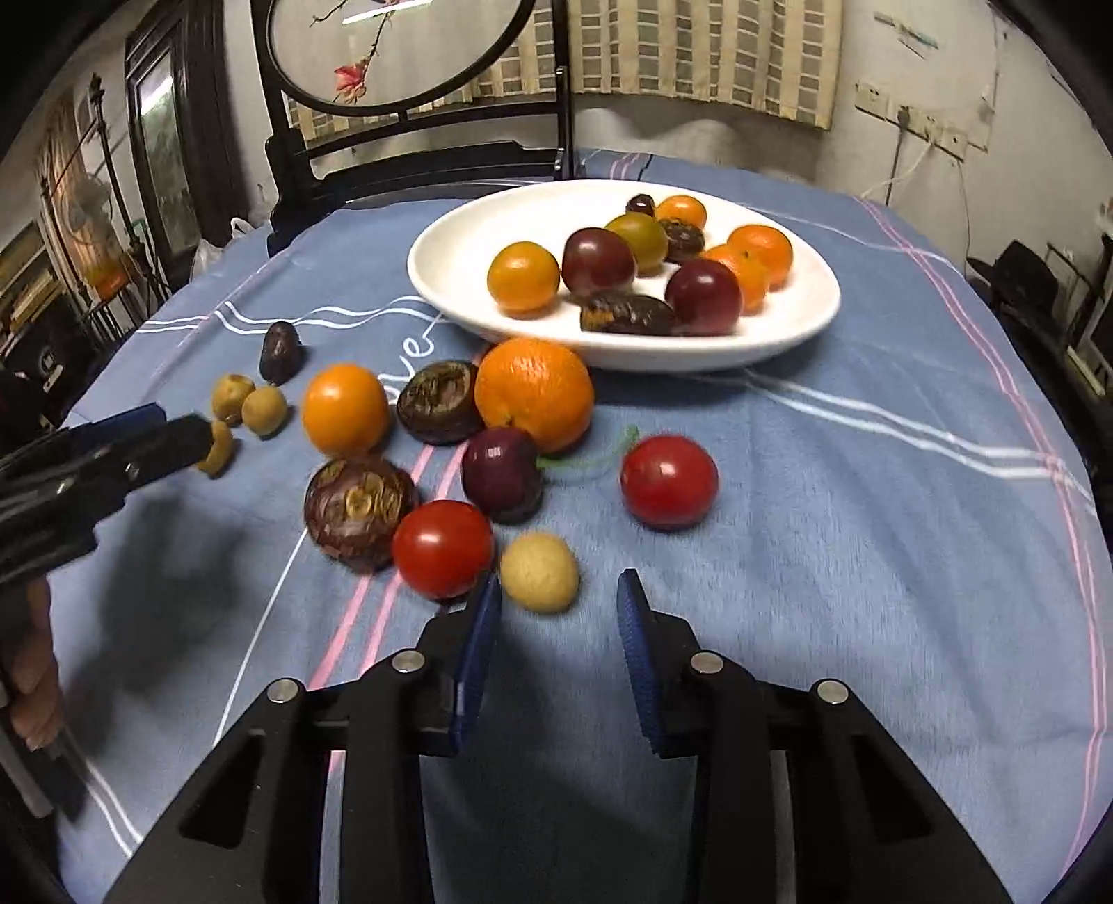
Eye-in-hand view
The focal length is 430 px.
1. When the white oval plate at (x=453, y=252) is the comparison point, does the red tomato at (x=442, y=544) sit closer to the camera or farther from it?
Closer
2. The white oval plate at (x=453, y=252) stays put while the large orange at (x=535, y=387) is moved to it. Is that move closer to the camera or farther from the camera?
Farther
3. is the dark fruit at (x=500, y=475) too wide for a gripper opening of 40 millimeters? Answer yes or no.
No
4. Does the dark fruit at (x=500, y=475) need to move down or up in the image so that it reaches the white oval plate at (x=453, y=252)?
Up
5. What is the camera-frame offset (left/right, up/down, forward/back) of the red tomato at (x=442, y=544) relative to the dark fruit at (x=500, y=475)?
Left by 14 millimeters / down by 19 millimeters / back by 15 millimeters
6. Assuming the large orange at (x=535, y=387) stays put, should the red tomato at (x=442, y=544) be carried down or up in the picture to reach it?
Up
